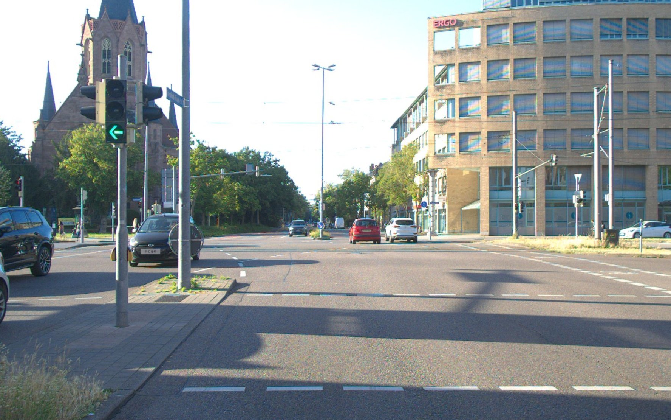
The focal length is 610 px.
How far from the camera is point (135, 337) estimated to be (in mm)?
7566

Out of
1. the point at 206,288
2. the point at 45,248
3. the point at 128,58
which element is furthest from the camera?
the point at 45,248

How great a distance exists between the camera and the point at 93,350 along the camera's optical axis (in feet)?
22.4

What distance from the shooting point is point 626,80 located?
6135 cm

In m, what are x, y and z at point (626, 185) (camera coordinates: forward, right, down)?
(61.86, 29.43, -2.34)

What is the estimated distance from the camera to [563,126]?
61.9m

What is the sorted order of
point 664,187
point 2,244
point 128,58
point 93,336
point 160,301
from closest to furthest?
1. point 93,336
2. point 128,58
3. point 2,244
4. point 160,301
5. point 664,187

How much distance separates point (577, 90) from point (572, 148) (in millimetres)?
5543

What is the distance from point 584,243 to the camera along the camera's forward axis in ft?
94.6

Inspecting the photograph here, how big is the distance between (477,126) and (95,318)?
192 ft

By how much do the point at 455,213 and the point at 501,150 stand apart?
13.5 m

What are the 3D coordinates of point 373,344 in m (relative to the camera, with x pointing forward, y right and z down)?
(7.25, 0.45, 1.52)

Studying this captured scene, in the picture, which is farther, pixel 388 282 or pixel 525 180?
pixel 525 180

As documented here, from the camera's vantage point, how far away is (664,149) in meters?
61.4

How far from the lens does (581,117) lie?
61554 millimetres

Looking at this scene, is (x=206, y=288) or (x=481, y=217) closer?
(x=206, y=288)

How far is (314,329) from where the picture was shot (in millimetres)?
8072

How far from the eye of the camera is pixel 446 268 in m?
16.9

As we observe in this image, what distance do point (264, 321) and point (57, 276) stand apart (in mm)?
9736

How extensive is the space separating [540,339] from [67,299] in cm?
851

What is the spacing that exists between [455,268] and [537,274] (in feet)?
7.49

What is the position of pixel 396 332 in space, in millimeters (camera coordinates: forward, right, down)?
(8086, 805, 1540)

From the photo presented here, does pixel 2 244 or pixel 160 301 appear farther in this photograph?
pixel 160 301
